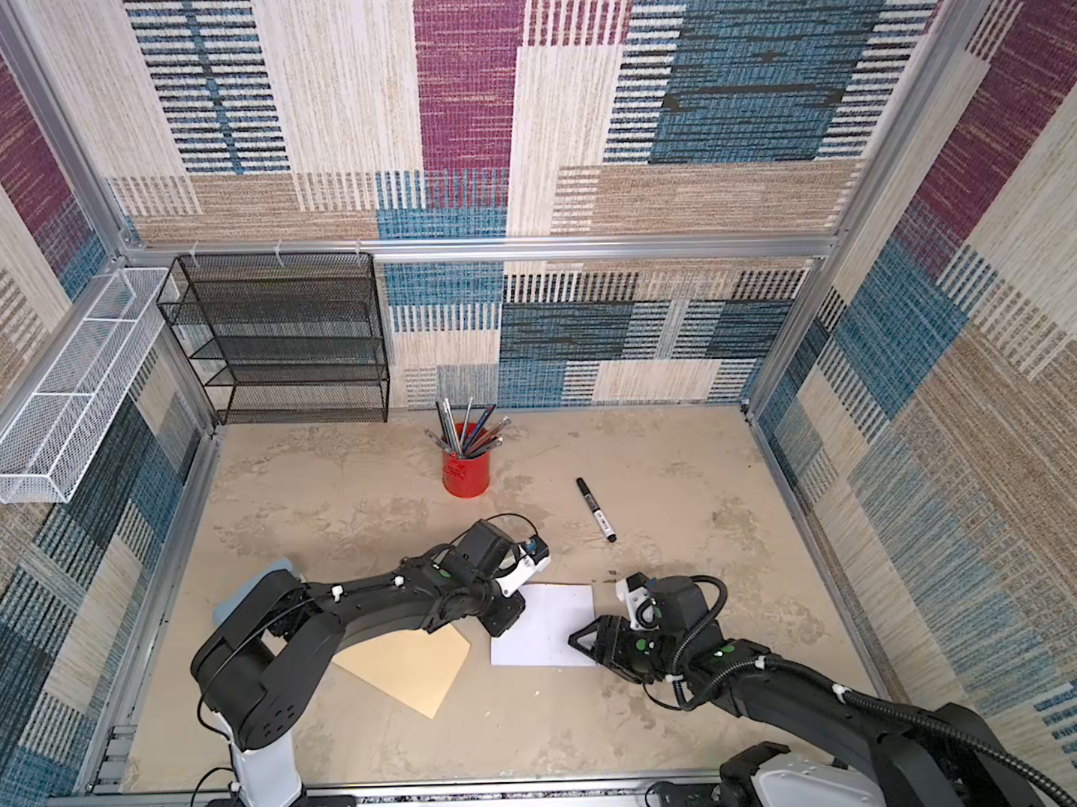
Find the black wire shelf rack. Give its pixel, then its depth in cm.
(268, 337), 110.5 cm
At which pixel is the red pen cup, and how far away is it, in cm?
(465, 475), 103.6 cm
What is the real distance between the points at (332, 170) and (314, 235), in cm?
11.6
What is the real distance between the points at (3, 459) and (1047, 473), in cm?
119.2
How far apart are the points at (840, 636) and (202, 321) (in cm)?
122.5
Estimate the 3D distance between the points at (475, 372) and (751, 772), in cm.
82.5
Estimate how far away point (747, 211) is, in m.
0.932
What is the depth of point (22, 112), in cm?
75.0
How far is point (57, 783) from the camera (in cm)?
79.9
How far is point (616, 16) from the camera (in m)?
0.720
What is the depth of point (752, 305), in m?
1.082
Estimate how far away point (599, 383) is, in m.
1.228
